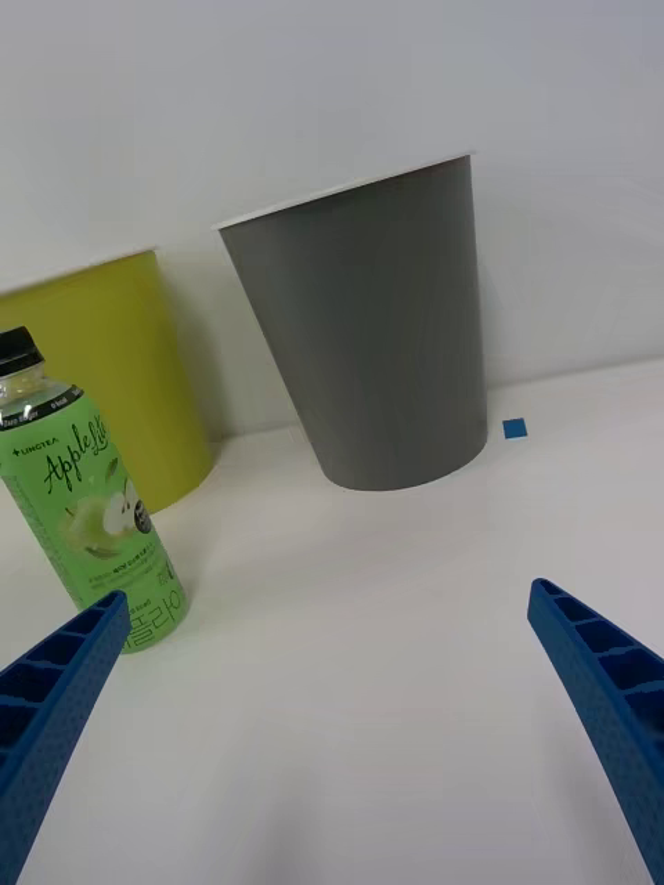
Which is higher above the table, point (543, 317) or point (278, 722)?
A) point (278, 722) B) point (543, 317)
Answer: B) point (543, 317)
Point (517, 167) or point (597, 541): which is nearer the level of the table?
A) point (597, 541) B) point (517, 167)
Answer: A) point (597, 541)
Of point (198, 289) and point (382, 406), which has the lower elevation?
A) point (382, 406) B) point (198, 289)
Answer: A) point (382, 406)
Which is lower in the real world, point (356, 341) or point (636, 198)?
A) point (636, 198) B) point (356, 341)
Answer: B) point (356, 341)
